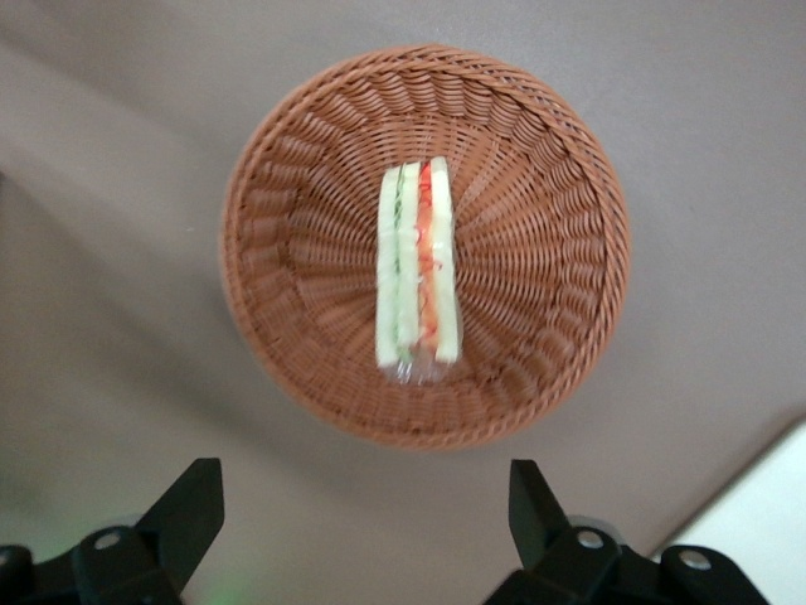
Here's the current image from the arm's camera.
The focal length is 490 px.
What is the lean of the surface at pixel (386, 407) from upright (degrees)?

39

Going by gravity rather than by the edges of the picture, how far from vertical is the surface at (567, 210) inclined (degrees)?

38

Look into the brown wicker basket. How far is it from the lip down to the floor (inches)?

1.8

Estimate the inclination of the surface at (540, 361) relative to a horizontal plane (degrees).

54

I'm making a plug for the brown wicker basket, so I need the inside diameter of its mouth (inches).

10.9

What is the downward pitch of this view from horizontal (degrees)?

71

